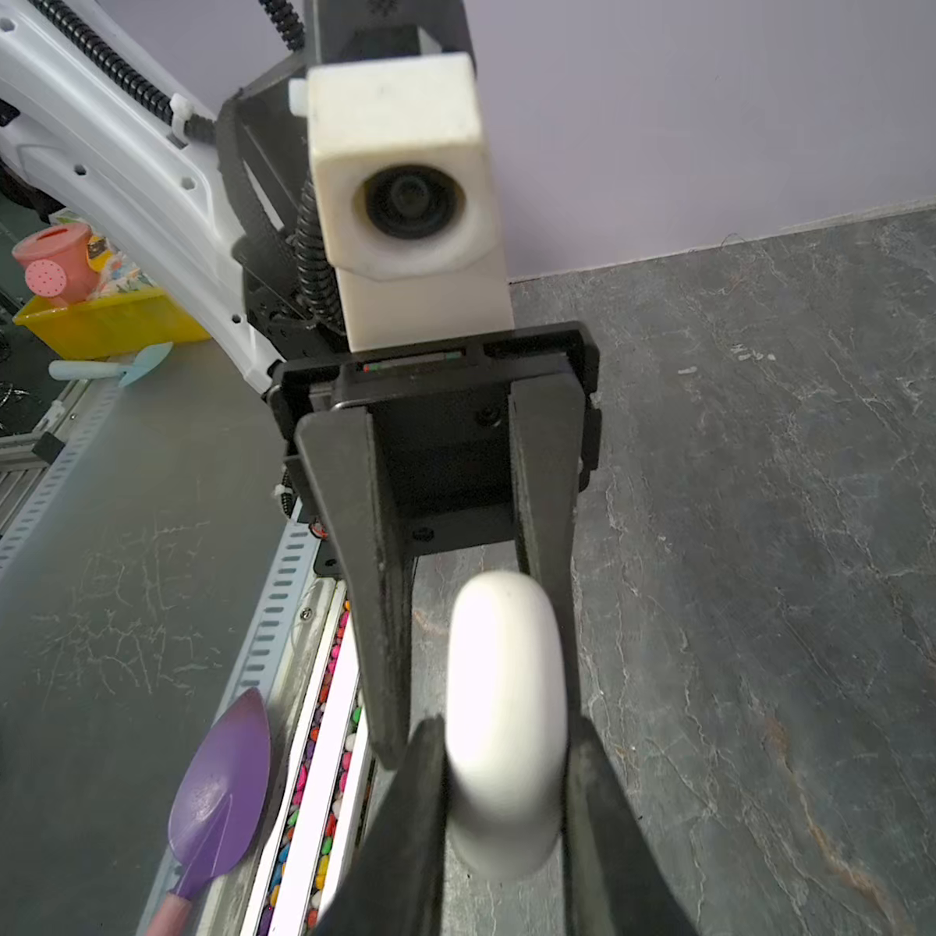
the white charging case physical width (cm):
2.0
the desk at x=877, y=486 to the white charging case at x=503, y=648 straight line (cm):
38.1
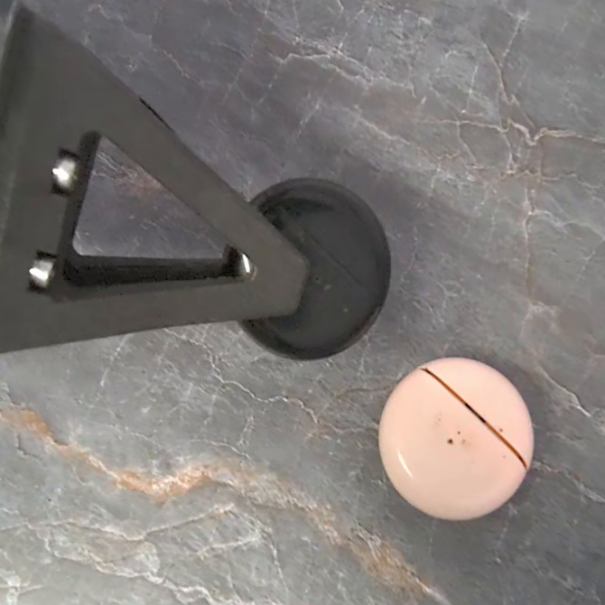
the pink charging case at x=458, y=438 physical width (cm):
4.9
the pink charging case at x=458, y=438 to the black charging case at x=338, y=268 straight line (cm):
6.3
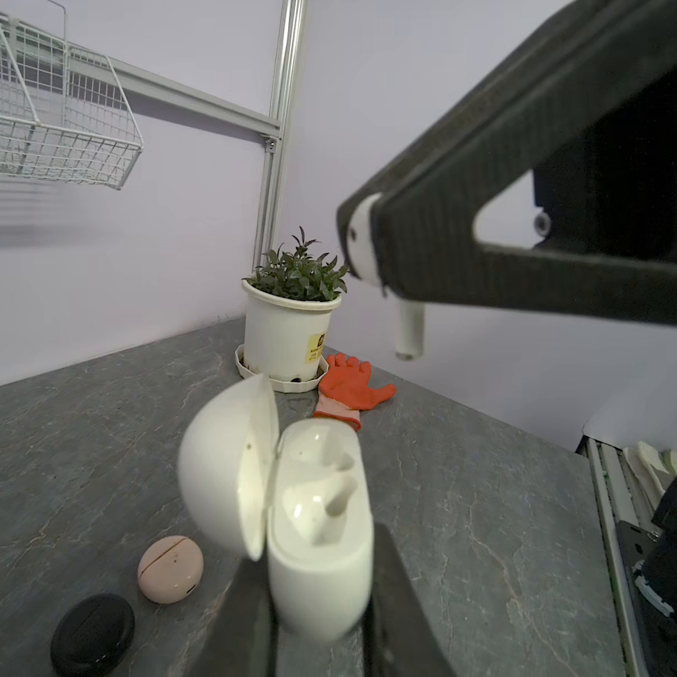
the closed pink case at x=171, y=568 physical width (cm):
5.0
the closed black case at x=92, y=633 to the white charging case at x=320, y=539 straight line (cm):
27.8
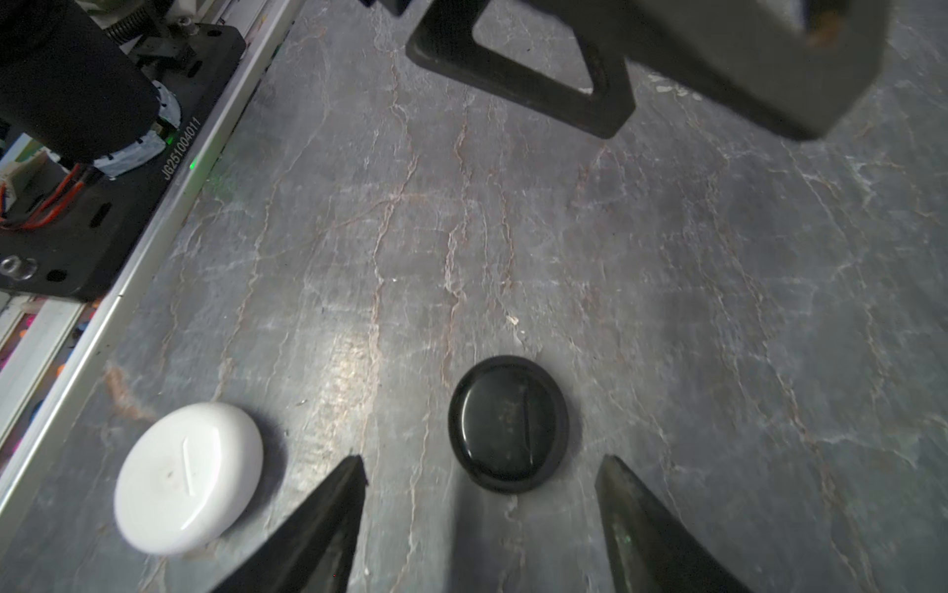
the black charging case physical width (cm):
4.8
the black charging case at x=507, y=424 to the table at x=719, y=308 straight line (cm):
12.0
